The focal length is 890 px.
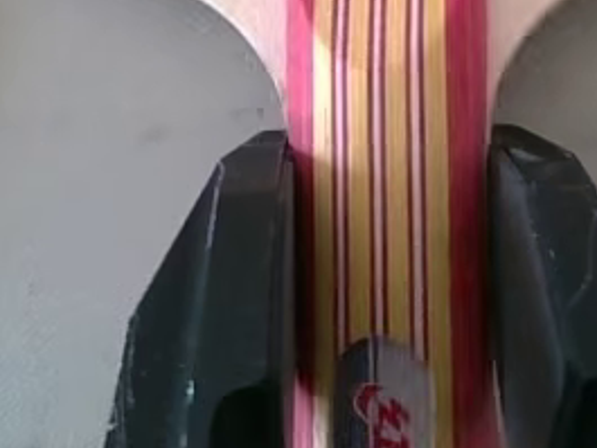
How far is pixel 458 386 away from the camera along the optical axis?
0.359 ft

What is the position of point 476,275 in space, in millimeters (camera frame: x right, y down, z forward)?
(22, 6, 109)

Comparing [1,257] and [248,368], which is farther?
[1,257]

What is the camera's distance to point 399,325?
0.108 metres

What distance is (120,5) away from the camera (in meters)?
0.138

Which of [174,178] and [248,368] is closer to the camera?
[248,368]

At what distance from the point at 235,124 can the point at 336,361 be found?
4.2 cm

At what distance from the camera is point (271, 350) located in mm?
81

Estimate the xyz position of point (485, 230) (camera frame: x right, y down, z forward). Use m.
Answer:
(0.023, 0.001, 0.109)

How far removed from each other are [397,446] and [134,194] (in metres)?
0.056

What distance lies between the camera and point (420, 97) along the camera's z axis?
10.5 cm

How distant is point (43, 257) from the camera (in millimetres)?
141

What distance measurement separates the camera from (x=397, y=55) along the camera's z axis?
10.5 cm

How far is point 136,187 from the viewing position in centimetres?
13.7

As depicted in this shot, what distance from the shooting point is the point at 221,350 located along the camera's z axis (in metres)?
0.081

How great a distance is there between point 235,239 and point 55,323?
58 mm

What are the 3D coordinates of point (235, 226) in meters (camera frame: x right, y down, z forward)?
(-0.007, 0.000, 0.095)

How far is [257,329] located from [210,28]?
0.066 m

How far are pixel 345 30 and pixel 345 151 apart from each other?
0.049 ft
